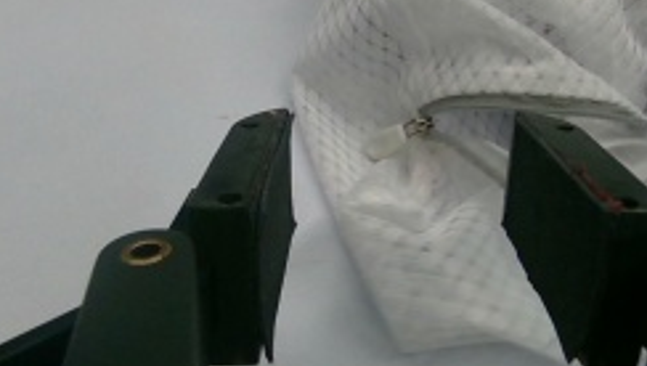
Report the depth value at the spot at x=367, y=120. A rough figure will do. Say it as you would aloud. two hundred twenty-five millimetres
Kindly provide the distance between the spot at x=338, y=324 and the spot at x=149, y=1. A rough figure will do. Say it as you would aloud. one hundred ninety-six millimetres
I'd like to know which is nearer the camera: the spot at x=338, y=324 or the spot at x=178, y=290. the spot at x=178, y=290
